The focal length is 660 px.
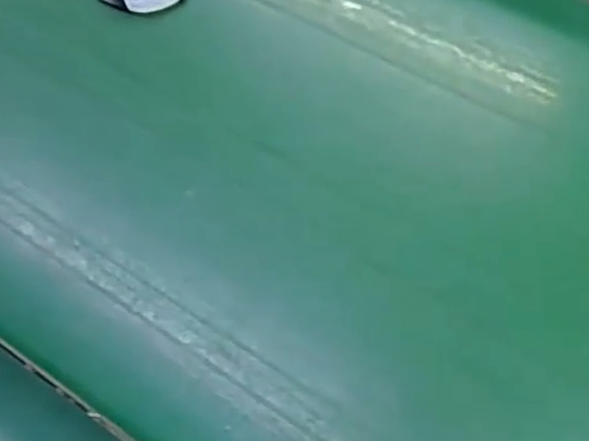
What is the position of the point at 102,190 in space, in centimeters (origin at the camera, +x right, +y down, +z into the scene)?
(-11.7, -1.8, 41.3)

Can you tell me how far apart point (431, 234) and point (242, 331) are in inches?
4.88

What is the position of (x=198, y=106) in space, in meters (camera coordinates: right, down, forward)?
(-0.061, -0.073, 0.431)

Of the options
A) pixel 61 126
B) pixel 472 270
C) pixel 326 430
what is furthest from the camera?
pixel 61 126

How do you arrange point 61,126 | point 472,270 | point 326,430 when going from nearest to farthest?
1. point 326,430
2. point 472,270
3. point 61,126

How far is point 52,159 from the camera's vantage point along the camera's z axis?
424mm

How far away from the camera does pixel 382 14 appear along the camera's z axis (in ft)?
1.51

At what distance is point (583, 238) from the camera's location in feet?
1.26

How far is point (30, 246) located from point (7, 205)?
0.113 feet

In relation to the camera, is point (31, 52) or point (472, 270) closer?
point (472, 270)

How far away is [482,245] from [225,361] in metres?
0.17

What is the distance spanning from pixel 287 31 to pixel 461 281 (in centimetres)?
20.5

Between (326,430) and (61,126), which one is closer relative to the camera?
(326,430)

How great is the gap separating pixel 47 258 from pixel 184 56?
6.24 inches

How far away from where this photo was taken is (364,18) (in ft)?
1.50

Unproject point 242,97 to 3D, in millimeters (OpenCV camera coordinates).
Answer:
(-33, -79, 431)

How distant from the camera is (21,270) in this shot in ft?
1.30

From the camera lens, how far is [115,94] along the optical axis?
0.44 m

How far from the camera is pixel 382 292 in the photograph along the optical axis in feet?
1.22

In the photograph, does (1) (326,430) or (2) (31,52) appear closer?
(1) (326,430)

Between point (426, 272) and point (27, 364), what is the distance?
0.23 m

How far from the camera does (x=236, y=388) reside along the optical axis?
0.35 metres

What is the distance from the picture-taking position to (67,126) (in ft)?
1.41
